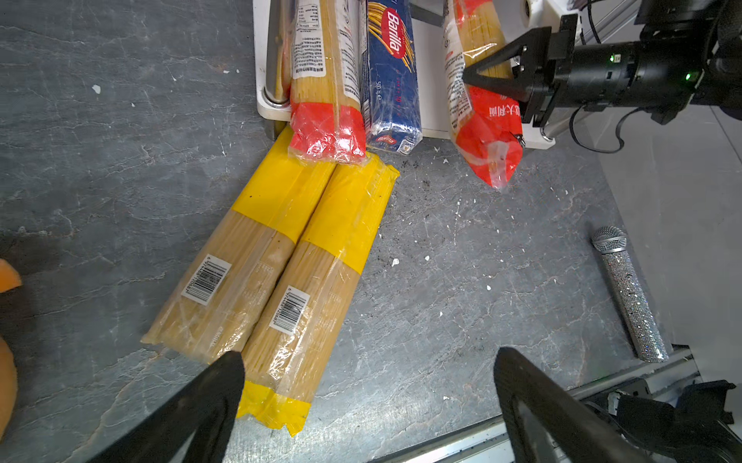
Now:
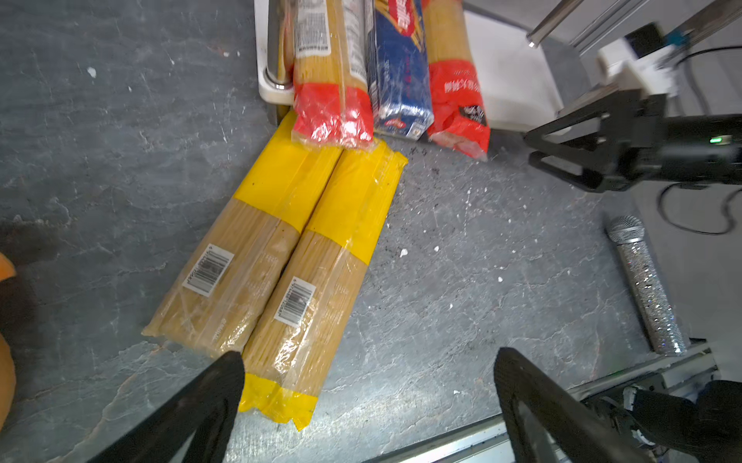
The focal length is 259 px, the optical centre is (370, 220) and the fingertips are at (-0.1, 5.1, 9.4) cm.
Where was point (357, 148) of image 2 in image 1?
[350, 163]
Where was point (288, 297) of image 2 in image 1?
[283, 306]
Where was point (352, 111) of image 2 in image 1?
[345, 129]
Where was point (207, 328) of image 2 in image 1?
[204, 336]
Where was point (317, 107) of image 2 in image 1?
[312, 125]
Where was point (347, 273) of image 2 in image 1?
[340, 282]
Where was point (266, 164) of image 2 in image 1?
[263, 178]
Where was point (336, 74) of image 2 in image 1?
[331, 94]
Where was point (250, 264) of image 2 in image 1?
[247, 273]
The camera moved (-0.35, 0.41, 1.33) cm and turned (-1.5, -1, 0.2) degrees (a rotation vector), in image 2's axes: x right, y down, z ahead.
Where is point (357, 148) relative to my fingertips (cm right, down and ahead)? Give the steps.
In image 1: (350, 163)
Lens distortion: small
Without the rotation = (350, 163) rotated by (1.5, 1, -0.2) degrees = (354, 156)
Disparity in y = 156 - 148 = 8 px, too small to triangulate
Estimated depth ≈ 25.5 cm
Right of the camera ≈ -1.2 cm
Down from the camera ≈ -6.7 cm
From the fingertips = (right, down, depth) - fingertips = (-1.2, -6.7, 25.5) - (-0.1, 5.1, 9.4) = (-1.1, -11.8, 16.1) cm
Between the fingers? no
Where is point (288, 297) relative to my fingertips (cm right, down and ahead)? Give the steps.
In image 1: (283, 306)
Lens distortion: small
Without the rotation = (283, 306) rotated by (1.5, 1, -0.2) degrees = (289, 298)
Disparity in x = 289 - 288 = 1 px, too small to triangulate
Estimated depth ≈ 24.0 cm
Right of the camera ≈ -7.6 cm
Down from the camera ≈ 6.7 cm
From the fingertips = (right, down, depth) - fingertips = (-7.6, 6.7, 24.0) - (-0.1, 5.1, 9.4) = (-7.5, 1.6, 14.6) cm
Between the fingers? no
